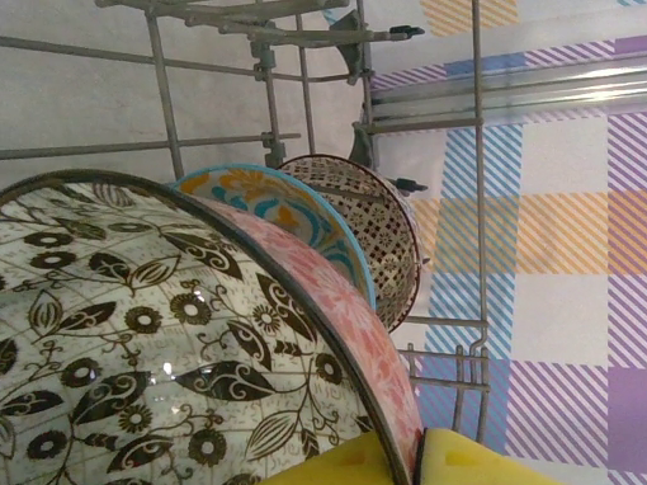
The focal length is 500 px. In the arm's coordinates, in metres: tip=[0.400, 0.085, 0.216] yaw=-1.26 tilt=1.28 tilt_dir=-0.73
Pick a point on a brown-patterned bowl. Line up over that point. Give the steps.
Brown-patterned bowl: at (373, 236)
Where the gripper would land: (40, 419)
Offset right in the image ~ 0.163 m
Offset up in the image ~ 0.064 m
Image right, in the arm's axes = (cos(yaw), sin(yaw)) = (cos(-1.26), sin(-1.26)) = (0.306, -0.952)
Image up, in the arm's axes = (-sin(yaw), cos(yaw)) = (0.952, 0.306)
Move = offset right * image right + offset up * image up = 0.163 * (0.306, -0.952) + 0.064 * (0.952, 0.306) = (0.111, -0.136) m
Goal = tip + move = (0.400, 0.085) + (0.111, -0.136) = (0.511, -0.051) m
Length of the move = sqrt(0.111**2 + (-0.136)**2) = 0.176 m
Already lined up (within 0.02 m)? 0.176 >= 0.02, so no
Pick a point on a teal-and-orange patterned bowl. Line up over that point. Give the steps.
Teal-and-orange patterned bowl: at (284, 207)
Where the gripper would land: (40, 419)
Offset right in the image ~ 0.106 m
Offset up in the image ~ 0.072 m
Image right, in the arm's axes = (cos(yaw), sin(yaw)) = (cos(-1.26), sin(-1.26)) = (0.306, -0.952)
Image up, in the arm's axes = (-sin(yaw), cos(yaw)) = (0.952, 0.306)
Move = offset right * image right + offset up * image up = 0.106 * (0.306, -0.952) + 0.072 * (0.952, 0.306) = (0.101, -0.079) m
Goal = tip + move = (0.400, 0.085) + (0.101, -0.079) = (0.501, 0.006) m
Length of the move = sqrt(0.101**2 + (-0.079)**2) = 0.128 m
Already lined up (within 0.02 m)? 0.128 >= 0.02, so no
